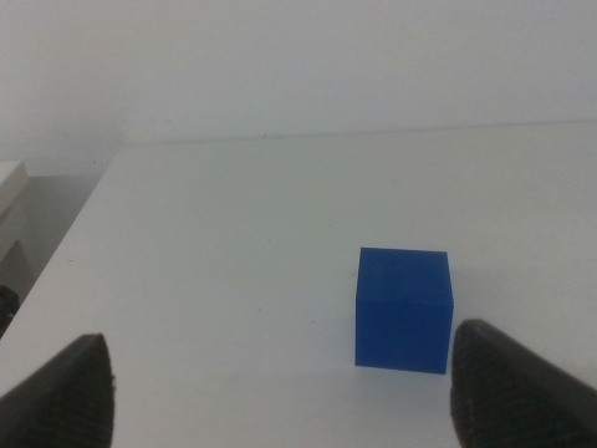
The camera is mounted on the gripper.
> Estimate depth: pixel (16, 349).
approximately 367 millimeters
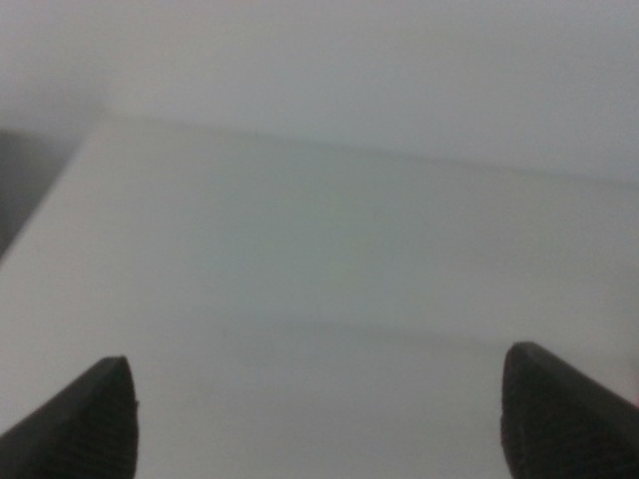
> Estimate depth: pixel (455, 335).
approximately 458 millimeters
